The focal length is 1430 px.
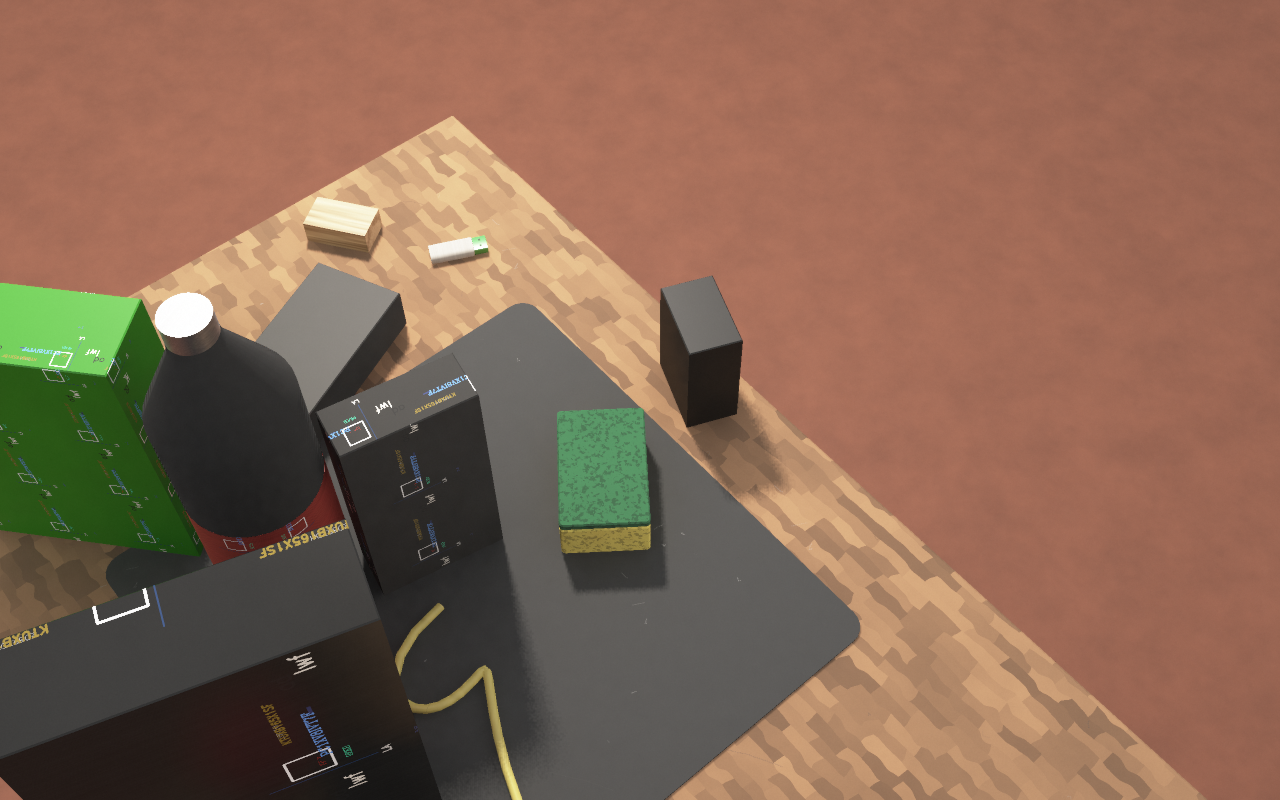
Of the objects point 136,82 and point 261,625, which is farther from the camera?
point 136,82

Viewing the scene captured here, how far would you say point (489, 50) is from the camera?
7.537ft

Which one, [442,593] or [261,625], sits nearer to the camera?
[261,625]

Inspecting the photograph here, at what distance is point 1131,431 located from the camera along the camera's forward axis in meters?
1.860

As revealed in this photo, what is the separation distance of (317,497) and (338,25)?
5.381 feet

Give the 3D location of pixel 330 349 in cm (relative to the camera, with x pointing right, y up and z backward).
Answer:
(-23.3, 3.8, -107.7)

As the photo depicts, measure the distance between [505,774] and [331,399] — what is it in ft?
1.041

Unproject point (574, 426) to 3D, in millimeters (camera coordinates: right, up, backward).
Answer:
(-47, -19, -1034)

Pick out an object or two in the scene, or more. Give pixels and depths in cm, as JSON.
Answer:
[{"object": "box", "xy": [414, 471], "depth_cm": 90.6}, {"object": "plug", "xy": [458, 249], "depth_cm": 117.6}]

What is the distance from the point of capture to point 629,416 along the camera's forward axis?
103.8cm

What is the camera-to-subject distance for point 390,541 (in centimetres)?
95.2

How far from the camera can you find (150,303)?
115.7 cm

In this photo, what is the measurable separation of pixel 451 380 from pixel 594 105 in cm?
140.7

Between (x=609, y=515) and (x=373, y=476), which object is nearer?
(x=373, y=476)

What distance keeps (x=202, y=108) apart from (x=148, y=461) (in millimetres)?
1444

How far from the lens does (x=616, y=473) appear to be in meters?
1.010

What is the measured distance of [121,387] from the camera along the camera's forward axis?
0.864 m

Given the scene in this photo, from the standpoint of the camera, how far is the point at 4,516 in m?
1.013
